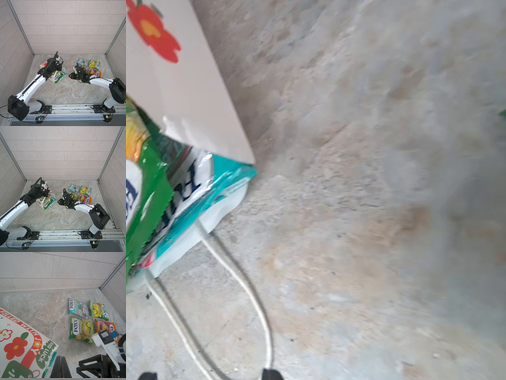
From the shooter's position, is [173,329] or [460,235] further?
[173,329]

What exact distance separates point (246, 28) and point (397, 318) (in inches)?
7.32

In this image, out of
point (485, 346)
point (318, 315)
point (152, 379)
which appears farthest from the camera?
point (318, 315)

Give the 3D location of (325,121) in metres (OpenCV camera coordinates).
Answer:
(0.003, -0.035, 0.197)

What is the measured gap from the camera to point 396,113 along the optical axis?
0.185m

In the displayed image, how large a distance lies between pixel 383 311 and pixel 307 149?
0.285ft

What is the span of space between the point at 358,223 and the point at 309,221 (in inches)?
1.00

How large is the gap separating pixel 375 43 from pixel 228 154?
0.307ft

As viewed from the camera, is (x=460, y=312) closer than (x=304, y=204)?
Yes

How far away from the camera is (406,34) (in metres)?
0.188

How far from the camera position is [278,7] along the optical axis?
218 millimetres

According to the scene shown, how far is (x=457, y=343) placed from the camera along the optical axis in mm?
164

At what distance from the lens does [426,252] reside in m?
0.172

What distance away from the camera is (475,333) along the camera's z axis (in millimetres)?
163

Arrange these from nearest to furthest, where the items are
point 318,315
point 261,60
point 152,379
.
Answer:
point 152,379 < point 318,315 < point 261,60

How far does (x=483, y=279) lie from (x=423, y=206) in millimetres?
35

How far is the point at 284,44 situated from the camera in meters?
0.213

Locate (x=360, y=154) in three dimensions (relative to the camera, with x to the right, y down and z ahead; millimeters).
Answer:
(20, -17, 188)

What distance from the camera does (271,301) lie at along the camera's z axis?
19.5 cm

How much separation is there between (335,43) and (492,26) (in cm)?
6.8

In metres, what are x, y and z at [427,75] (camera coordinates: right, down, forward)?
(0.048, -0.050, 0.182)

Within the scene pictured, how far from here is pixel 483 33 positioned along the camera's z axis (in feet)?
0.577

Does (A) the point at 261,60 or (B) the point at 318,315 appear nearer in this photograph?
(B) the point at 318,315
